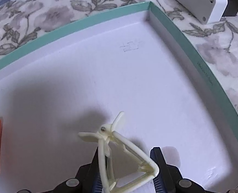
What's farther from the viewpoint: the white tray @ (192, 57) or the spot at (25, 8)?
That's the spot at (25, 8).

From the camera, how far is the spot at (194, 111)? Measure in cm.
About 14.8 centimeters from the camera.

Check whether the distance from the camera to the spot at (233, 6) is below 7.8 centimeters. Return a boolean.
false

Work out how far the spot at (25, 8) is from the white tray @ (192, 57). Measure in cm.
About 31.2 centimeters, straight-line.

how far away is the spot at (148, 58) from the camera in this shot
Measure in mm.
About 178 millimeters from the camera.

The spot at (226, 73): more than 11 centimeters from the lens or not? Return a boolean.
true

